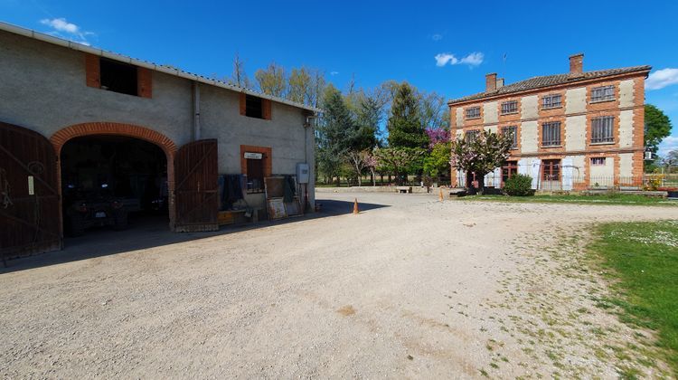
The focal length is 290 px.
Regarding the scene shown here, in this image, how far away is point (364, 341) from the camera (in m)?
3.04

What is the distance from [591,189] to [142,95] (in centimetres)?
2916

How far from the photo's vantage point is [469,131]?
99.6 feet

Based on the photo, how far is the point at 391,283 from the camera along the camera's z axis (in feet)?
15.4

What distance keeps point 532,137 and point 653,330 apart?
1135 inches

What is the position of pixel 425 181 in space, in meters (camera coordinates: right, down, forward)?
(9.64, -0.96, 31.88)

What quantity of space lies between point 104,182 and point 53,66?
8.19m

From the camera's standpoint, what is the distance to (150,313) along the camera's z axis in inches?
144

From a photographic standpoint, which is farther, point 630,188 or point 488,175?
point 488,175

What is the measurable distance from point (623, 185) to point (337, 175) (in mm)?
26290

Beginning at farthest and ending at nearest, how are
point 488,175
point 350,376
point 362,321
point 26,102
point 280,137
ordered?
point 488,175 > point 280,137 > point 26,102 > point 362,321 > point 350,376

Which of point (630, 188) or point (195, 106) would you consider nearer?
point (195, 106)

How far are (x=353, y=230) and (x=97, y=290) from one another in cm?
642

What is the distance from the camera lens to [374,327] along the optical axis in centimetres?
332

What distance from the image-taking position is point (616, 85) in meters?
23.3

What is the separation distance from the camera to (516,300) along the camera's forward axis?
403 centimetres

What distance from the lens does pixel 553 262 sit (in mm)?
5711

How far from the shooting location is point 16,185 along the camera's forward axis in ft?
20.4

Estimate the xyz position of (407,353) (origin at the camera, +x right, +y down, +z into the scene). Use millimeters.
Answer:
(679, 1624, 2840)

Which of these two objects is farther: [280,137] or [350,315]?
[280,137]

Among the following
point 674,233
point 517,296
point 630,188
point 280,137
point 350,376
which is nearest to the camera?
point 350,376

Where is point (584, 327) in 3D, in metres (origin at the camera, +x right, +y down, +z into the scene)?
(2.85, 1.59, 3.31)

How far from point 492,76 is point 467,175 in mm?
13653
